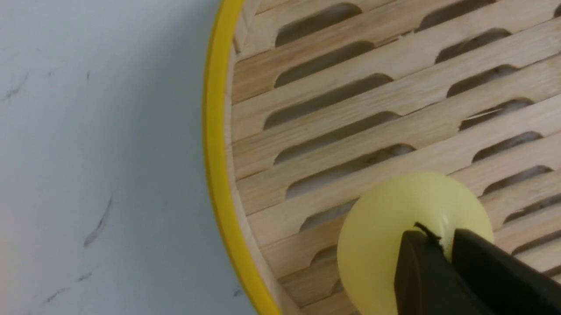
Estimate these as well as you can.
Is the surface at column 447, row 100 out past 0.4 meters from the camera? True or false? False
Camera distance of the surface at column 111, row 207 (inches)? 7.1 inches
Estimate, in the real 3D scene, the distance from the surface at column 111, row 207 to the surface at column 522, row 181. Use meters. 0.174 meters
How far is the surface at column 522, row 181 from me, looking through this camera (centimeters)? 15.6 centimeters
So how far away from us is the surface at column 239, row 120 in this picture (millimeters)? 149 millimeters
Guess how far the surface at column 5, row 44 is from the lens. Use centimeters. 17.8 centimeters
